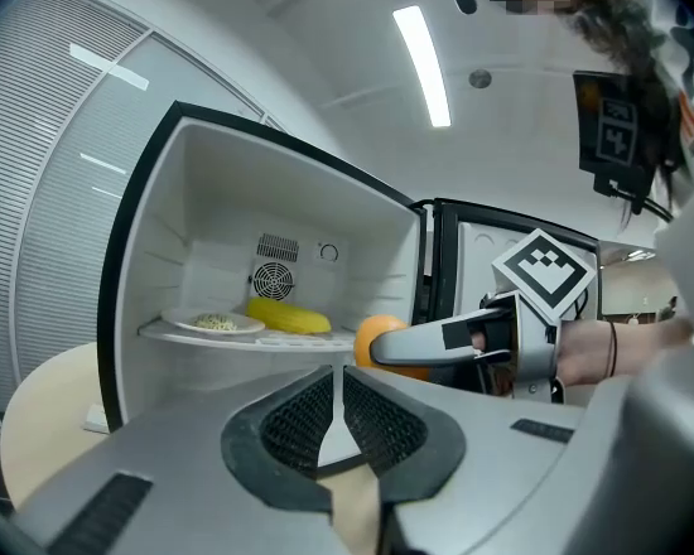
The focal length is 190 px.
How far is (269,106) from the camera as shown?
123.8 centimetres

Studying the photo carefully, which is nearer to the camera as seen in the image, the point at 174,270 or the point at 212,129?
the point at 212,129

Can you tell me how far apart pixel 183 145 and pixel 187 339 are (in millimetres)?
220

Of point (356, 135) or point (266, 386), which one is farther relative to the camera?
point (356, 135)

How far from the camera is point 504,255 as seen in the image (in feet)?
0.425

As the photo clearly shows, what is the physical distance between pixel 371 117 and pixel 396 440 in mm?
3003

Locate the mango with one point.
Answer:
[367,326]

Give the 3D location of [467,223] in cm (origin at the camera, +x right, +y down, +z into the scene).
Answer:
(19.8, -8.6, 27.8)

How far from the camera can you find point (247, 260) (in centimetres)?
35.5

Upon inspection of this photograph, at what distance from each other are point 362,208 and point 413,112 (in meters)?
2.682

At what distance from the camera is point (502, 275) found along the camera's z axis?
124 mm

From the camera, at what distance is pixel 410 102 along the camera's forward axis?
1.763 m

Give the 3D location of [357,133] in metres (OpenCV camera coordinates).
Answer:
(0.178, -2.134, 2.396)

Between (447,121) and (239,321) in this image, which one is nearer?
(239,321)

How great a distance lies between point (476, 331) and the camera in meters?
0.122

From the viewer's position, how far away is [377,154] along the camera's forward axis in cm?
283.3

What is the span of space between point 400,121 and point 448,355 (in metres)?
2.991

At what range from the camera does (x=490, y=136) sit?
1.976 metres
